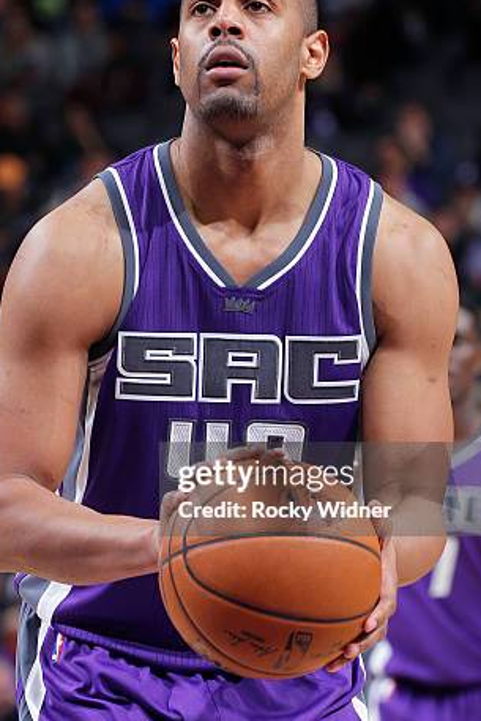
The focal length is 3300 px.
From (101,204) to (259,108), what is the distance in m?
0.41

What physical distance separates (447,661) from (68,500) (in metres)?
4.52

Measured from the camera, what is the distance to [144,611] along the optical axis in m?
7.15

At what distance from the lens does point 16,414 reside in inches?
267

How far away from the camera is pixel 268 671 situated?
246 inches

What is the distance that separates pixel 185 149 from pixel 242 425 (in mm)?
704

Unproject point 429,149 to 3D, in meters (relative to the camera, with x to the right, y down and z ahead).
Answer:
(1.46, -1.63, 25.50)

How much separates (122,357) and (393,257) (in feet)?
2.19

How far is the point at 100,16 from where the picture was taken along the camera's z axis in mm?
29049

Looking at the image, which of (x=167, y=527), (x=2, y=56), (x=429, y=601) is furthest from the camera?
(x=2, y=56)

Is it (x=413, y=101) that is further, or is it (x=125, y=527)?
(x=413, y=101)

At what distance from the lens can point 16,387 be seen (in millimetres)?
6802

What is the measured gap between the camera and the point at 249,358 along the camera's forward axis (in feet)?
23.6

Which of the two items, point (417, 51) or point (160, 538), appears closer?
point (160, 538)

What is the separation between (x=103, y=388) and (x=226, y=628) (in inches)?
47.0

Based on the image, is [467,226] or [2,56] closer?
[467,226]

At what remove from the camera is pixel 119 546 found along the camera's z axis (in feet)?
20.7

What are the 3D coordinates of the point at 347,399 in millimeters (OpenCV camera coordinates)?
(238, 87, 7323)

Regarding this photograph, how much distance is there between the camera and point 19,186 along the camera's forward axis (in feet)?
82.3

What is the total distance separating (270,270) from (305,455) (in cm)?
41

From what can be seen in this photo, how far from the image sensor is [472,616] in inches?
440

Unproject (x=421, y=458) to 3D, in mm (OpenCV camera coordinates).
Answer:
(398, 215, 7255)

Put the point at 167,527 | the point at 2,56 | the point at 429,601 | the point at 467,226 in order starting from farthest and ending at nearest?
1. the point at 2,56
2. the point at 467,226
3. the point at 429,601
4. the point at 167,527
